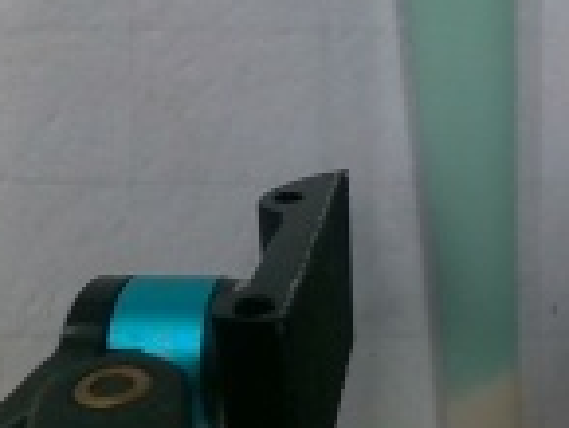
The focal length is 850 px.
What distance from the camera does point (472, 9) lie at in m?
0.107

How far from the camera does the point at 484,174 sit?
109mm

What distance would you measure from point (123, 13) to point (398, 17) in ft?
0.114

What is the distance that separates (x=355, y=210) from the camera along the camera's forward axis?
112mm

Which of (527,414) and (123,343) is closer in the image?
(123,343)

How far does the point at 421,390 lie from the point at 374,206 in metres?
0.026

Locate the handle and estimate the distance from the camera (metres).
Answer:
[457, 123], 0.109 metres

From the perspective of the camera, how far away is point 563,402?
0.112 m

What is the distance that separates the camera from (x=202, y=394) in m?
0.075

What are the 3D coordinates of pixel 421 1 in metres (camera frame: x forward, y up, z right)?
(0.108, 0.027, 0.018)

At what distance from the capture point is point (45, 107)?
115 millimetres

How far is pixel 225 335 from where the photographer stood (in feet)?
0.227

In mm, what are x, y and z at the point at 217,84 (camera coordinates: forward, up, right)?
(112, 17, -8)

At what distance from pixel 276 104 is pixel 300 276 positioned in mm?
42

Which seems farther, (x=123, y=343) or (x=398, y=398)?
(x=398, y=398)

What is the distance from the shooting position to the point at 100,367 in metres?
0.073

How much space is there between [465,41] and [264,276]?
0.050m
